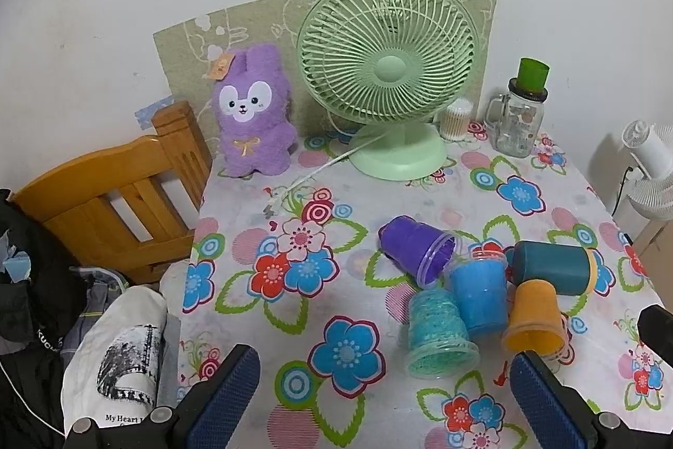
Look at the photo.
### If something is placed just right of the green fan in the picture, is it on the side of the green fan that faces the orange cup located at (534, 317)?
yes

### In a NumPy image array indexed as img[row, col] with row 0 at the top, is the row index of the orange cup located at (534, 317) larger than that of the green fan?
yes

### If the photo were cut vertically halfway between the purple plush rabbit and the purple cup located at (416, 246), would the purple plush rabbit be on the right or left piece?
left

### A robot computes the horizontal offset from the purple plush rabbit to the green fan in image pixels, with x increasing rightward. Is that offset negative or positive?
positive

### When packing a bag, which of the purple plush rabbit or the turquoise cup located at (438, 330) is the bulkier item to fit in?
the purple plush rabbit

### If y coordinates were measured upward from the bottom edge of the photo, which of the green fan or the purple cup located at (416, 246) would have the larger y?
the green fan

